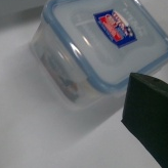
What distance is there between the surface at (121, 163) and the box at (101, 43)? About 10.5 centimetres apart.
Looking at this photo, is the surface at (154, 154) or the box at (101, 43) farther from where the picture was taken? The box at (101, 43) is the more distant one.
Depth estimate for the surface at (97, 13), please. 20.0 centimetres from the camera.
